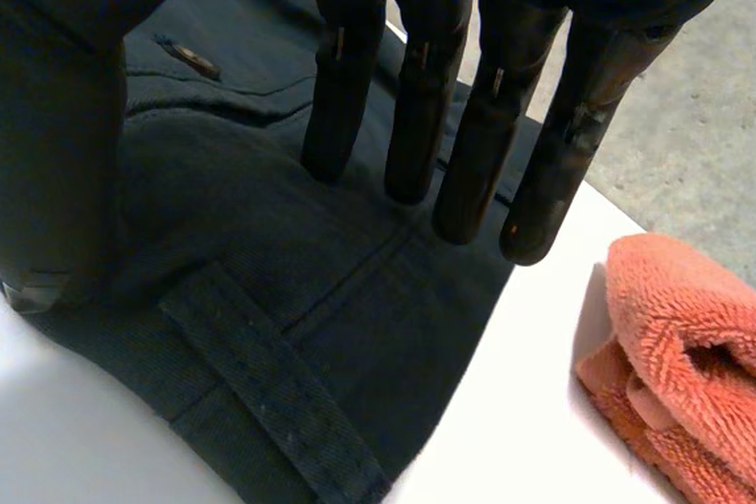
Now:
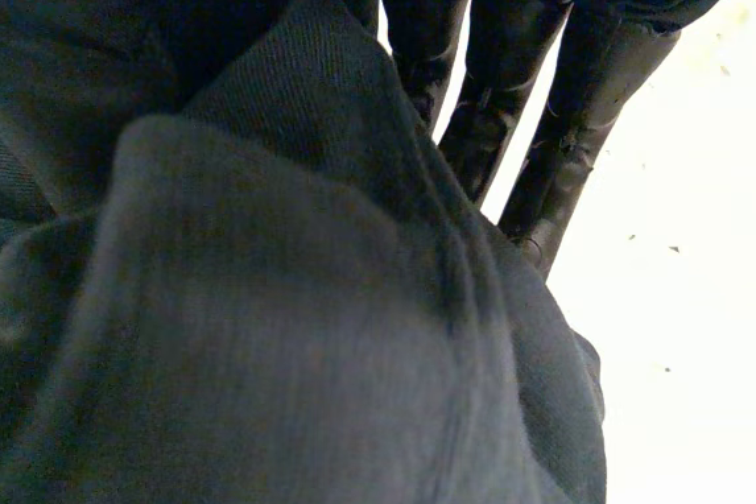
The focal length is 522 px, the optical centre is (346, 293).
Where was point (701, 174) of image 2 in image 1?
out of view
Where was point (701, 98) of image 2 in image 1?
out of view
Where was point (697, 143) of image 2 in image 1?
out of view
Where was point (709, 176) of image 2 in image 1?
out of view
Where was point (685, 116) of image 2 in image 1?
out of view
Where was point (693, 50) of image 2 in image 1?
out of view
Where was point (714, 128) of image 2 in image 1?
out of view
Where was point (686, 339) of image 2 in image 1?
out of view
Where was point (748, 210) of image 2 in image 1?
out of view
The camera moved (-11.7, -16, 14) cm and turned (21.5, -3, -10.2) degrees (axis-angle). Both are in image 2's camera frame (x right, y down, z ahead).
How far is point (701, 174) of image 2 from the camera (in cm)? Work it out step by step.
Match in image 1: out of view, so can't triangulate
Estimated depth ≈ 49.3 cm
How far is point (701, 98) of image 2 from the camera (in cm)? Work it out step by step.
Match in image 1: out of view, so can't triangulate
Estimated depth ≈ 49.5 cm
